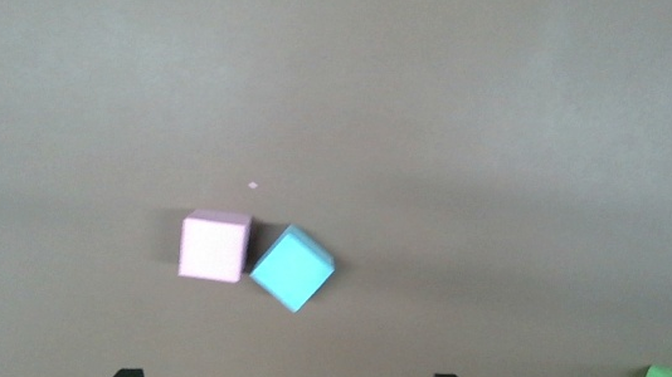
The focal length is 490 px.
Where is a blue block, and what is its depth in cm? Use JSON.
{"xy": [295, 268], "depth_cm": 50.2}
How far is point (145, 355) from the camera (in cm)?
57.4
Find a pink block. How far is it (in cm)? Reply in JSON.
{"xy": [213, 234], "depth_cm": 49.0}
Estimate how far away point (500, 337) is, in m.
0.58
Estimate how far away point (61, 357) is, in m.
0.57
